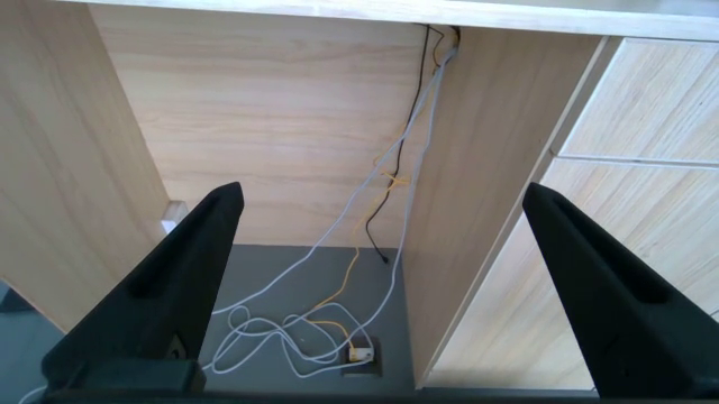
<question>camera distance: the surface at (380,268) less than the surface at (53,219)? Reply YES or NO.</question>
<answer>NO</answer>
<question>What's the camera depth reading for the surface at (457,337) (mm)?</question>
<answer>approximately 707 millimetres</answer>
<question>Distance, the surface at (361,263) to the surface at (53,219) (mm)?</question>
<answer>approximately 782 millimetres</answer>
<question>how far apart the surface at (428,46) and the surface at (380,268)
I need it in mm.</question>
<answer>approximately 677 millimetres</answer>
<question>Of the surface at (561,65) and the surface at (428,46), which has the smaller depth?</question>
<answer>the surface at (561,65)</answer>
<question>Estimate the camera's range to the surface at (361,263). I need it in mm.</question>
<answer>approximately 1202 millimetres</answer>
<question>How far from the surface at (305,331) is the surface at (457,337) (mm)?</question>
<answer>approximately 502 millimetres</answer>
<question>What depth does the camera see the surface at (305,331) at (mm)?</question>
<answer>approximately 1061 millimetres</answer>
